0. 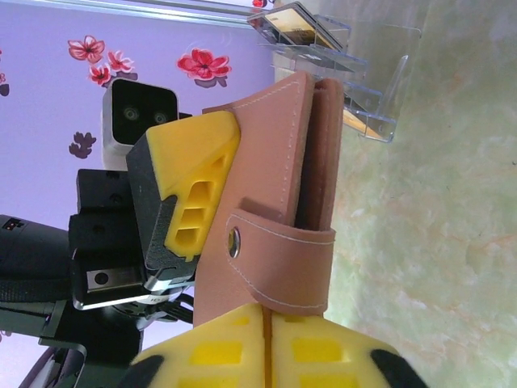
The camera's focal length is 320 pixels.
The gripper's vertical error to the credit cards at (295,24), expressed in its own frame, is 9.3 cm up.
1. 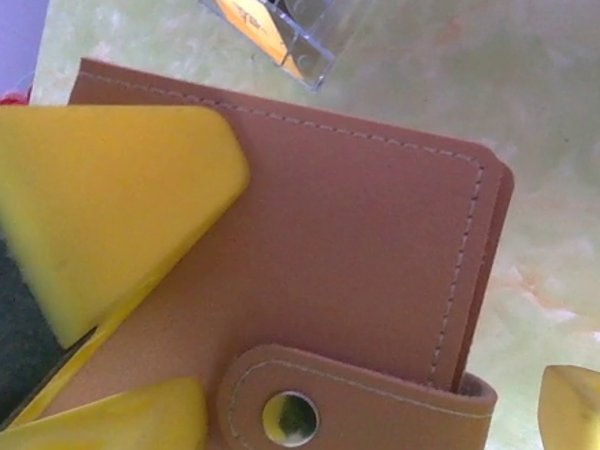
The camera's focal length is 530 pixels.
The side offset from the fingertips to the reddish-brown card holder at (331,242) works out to 0.7 cm to the left.
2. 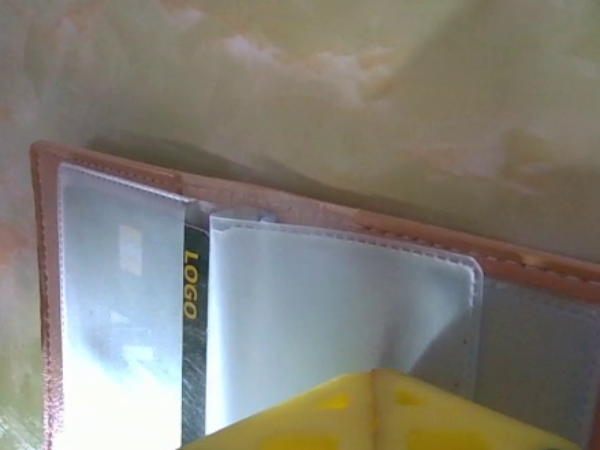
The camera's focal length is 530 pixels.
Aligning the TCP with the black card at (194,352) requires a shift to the left.
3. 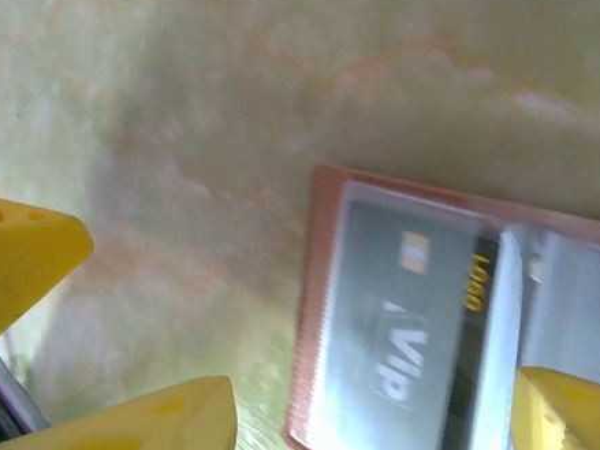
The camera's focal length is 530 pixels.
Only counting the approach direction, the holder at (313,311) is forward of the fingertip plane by 8.2 cm.
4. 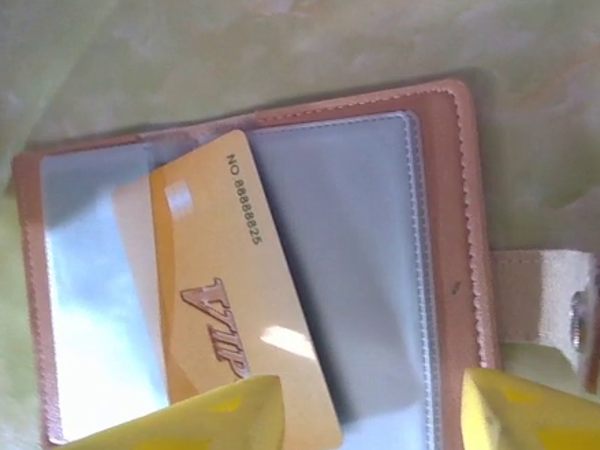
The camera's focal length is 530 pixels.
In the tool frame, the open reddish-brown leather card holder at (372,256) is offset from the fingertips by 0.1 cm to the right, 0.1 cm up and 4.5 cm forward.
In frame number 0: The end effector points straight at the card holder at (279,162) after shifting 0.3 cm to the right and 4.3 cm up.
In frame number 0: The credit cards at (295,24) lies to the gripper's right.
